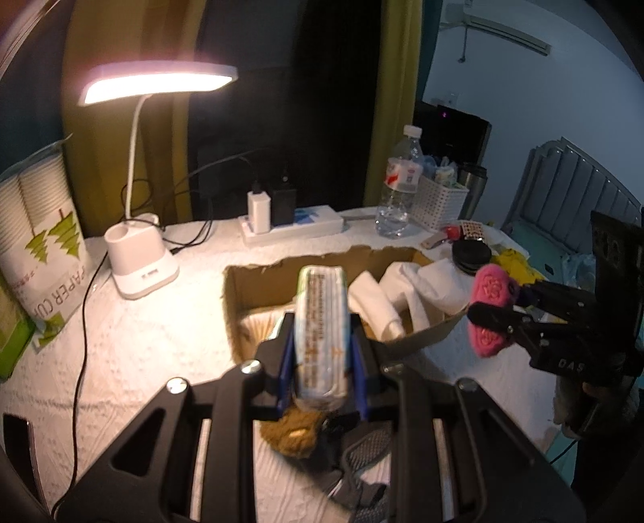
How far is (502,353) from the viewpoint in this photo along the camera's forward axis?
0.885ft

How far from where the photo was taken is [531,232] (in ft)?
4.828

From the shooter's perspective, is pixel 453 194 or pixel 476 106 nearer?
pixel 453 194

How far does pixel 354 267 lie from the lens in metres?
0.313

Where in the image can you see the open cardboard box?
[236, 298]

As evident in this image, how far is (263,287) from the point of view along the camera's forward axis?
0.278 meters

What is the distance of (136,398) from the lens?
166 mm

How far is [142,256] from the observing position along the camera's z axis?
288mm

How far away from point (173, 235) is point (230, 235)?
0.349 feet

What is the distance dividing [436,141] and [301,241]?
176.2cm

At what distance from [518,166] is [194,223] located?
2261 mm

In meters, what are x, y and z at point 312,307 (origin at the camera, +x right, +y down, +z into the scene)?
(-0.003, 0.021, 0.106)

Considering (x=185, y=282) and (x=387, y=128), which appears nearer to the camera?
(x=185, y=282)

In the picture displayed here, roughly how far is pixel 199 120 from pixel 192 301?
0.574 m

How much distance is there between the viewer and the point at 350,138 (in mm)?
979

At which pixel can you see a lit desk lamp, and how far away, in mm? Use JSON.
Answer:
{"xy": [141, 258], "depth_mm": 287}

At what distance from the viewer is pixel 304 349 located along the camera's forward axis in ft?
0.307

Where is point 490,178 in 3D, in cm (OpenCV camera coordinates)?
(145.7, -69.5, 166.2)

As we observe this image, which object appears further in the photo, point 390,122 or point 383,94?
point 390,122
